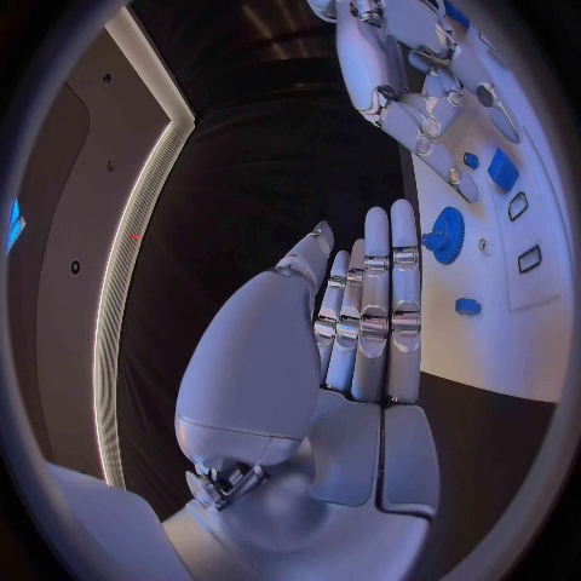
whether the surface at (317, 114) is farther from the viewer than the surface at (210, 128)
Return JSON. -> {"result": false}
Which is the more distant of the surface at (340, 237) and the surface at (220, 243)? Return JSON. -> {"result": "surface at (220, 243)"}
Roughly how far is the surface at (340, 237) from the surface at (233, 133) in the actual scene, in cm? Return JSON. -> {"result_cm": 105.4}
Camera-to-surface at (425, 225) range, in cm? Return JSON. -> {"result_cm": 20.3}
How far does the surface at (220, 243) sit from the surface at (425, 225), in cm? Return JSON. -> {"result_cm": 80.2}
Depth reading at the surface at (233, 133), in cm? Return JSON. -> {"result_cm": 96.8}
